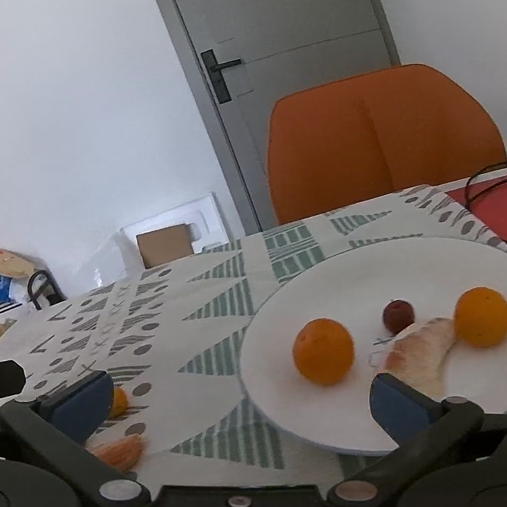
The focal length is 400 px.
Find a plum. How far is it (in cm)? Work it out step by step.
Pixel: (398, 315)
Opposite edges: (383, 325), (412, 305)
Size in the image = sqrt((412 - 383)^2 + (325 - 305)^2) = 35 px
Physical size: about 2.4 cm
Depth = focal length * physical size / size in the image = 400 * 2.4 / 35 = 27.4 cm
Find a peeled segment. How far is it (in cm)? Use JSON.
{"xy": [421, 347], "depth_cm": 22.8}
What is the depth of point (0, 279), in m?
1.72
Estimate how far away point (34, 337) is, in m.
0.51
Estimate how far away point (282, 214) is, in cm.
68.9
